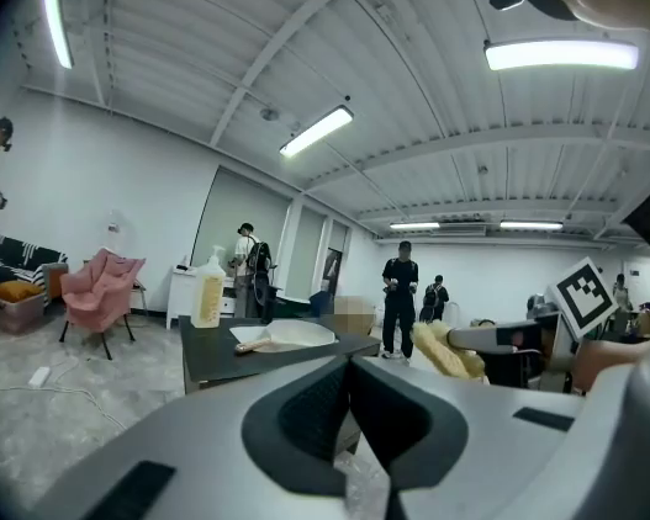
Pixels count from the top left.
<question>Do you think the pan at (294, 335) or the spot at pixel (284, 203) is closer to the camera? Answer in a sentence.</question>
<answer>Comparing the pan at (294, 335) with the spot at pixel (284, 203), the nearer to the camera is the pan at (294, 335).</answer>
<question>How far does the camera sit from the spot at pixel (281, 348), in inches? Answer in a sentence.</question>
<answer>The distance between the lens and the spot at pixel (281, 348) is 24.1 inches.</answer>
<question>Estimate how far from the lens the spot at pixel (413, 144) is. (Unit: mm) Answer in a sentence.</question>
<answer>The spot at pixel (413, 144) has a depth from the camera of 2071 millimeters.</answer>
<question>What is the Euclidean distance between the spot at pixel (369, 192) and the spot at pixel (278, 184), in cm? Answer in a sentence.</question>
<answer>Measured in 3D, the distance from the spot at pixel (369, 192) to the spot at pixel (278, 184) is 187.3 centimeters.</answer>
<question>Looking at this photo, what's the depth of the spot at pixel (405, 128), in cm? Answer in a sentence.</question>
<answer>The camera sees the spot at pixel (405, 128) at a depth of 185.8 centimeters.</answer>
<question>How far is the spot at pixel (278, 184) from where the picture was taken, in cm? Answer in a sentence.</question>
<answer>Relative to the camera, the spot at pixel (278, 184) sits at a depth of 363.1 centimeters.</answer>
